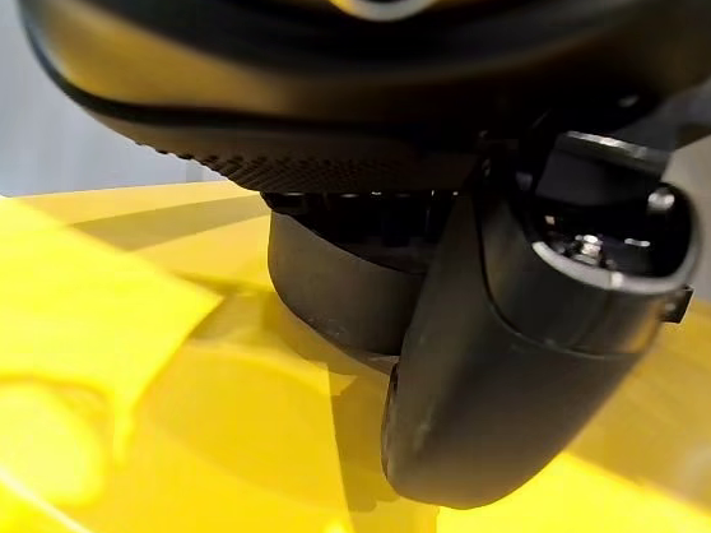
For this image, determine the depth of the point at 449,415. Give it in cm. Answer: The camera is 7.0 cm from the point at 449,415.
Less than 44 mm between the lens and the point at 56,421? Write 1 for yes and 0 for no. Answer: 0
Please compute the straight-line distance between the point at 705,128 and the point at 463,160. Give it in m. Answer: Best guess: 0.033 m.
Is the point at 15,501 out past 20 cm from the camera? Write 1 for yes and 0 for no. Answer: 0
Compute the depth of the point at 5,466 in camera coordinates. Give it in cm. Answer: I'd estimate 8.9 cm.
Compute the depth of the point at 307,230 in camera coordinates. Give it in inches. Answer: Around 5.2 in.
